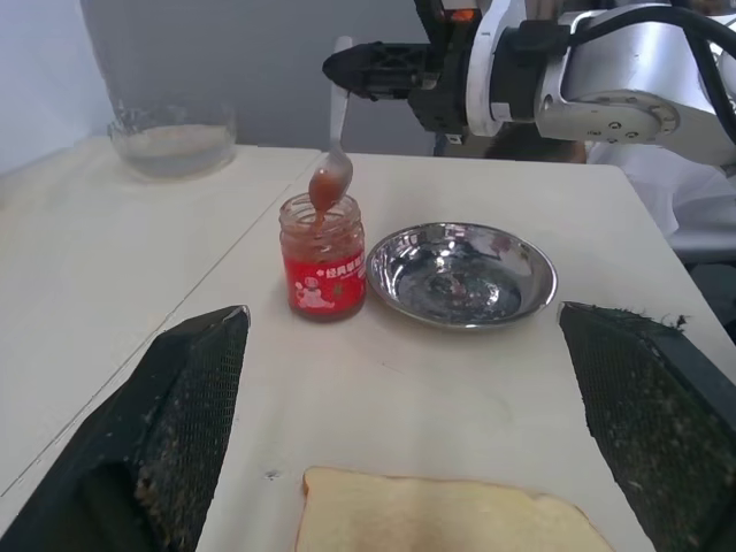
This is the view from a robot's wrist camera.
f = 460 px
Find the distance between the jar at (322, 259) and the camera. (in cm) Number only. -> 29.5
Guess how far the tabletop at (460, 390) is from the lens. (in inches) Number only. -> 10.7
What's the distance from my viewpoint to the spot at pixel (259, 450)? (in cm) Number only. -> 24.0
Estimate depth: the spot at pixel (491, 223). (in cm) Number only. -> 44.6
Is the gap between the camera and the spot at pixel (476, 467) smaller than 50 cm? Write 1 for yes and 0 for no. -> 1
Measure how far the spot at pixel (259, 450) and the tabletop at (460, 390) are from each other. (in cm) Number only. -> 12.0
